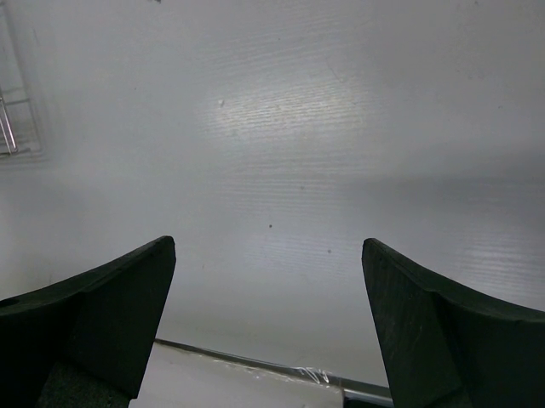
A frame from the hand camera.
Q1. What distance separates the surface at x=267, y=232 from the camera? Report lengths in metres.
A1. 0.322 metres.

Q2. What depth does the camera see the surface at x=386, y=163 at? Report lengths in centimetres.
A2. 26.3 centimetres.

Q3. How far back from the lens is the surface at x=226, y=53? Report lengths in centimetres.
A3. 29.2 centimetres.

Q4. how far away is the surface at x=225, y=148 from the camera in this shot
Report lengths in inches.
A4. 12.5 inches.

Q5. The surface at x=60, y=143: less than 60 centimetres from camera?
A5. Yep.

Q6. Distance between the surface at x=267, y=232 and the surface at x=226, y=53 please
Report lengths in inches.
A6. 6.6 inches.

